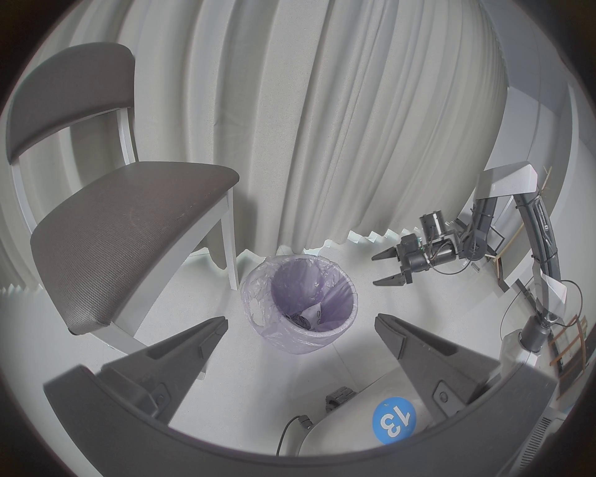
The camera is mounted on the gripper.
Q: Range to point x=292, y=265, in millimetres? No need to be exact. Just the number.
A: 452
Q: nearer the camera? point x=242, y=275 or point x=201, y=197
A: point x=201, y=197
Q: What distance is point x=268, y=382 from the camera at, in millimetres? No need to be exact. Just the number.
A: 367
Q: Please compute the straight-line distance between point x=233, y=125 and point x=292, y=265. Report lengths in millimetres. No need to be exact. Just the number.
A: 416
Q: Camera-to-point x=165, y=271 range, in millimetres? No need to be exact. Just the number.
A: 170
